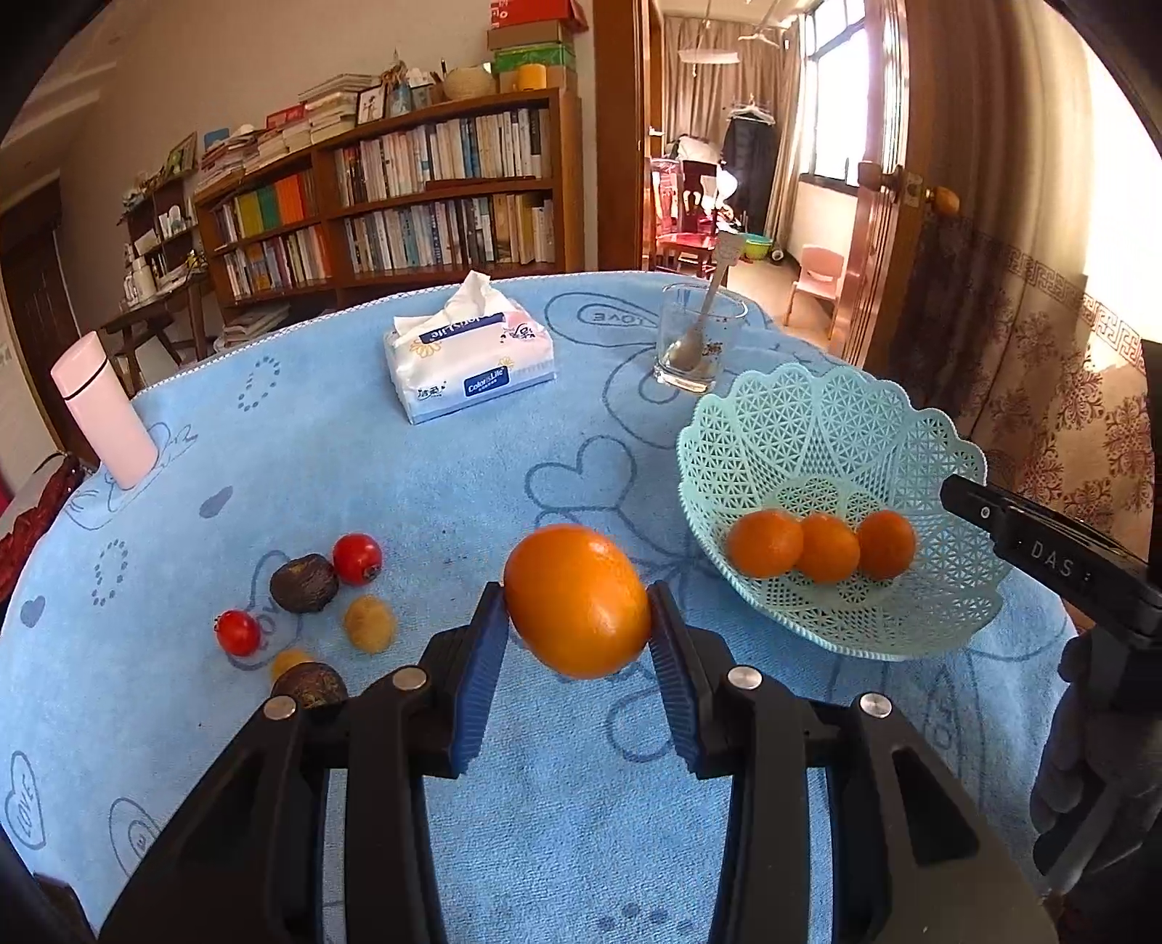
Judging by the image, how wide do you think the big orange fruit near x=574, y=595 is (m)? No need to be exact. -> 0.03 m
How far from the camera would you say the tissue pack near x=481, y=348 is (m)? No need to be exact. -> 0.33 m
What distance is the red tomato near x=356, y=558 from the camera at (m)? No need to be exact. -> 0.22 m
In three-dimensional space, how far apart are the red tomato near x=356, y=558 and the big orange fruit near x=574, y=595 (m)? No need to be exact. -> 0.17 m
